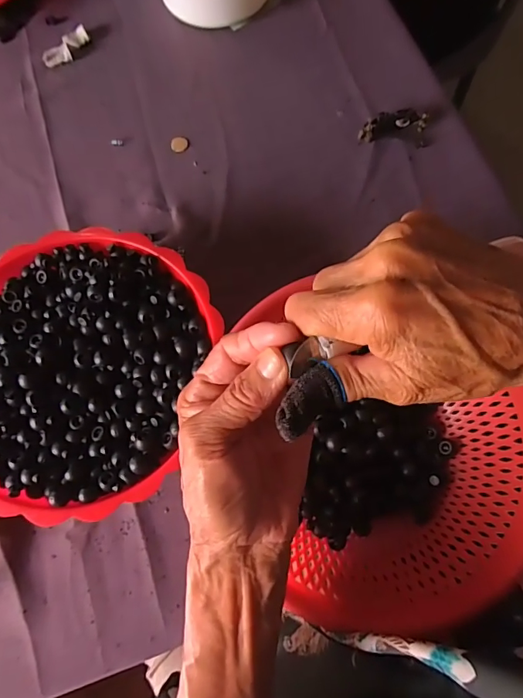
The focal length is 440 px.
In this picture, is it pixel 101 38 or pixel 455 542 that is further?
pixel 101 38

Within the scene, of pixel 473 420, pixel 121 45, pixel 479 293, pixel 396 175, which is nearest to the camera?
pixel 479 293

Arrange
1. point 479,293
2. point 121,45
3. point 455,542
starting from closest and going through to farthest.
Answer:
point 479,293
point 455,542
point 121,45

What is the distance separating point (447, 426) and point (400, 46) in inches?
18.42

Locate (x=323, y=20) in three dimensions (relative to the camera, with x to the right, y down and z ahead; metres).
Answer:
(0.080, -0.423, 0.565)

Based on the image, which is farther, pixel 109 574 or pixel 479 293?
pixel 109 574

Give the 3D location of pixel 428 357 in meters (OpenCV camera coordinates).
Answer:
(0.064, 0.003, 0.169)

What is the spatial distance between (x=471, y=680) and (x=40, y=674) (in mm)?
338

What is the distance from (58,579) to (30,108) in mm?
528

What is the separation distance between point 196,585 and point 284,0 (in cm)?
67.9

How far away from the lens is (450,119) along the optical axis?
1.664ft

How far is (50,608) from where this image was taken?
0.377m

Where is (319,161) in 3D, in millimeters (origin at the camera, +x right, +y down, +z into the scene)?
(67, -215, 504)

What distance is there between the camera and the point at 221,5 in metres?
0.551

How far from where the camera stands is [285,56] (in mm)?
544

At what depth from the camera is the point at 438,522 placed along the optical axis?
37.0cm

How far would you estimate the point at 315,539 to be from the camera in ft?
1.218

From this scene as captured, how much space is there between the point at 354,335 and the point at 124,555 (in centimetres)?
32.9

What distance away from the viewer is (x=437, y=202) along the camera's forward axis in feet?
1.603

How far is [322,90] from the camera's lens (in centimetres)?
52.6

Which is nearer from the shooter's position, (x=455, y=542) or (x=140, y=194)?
(x=455, y=542)

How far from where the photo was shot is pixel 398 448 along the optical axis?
1.269 feet

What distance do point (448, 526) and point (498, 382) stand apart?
237 mm
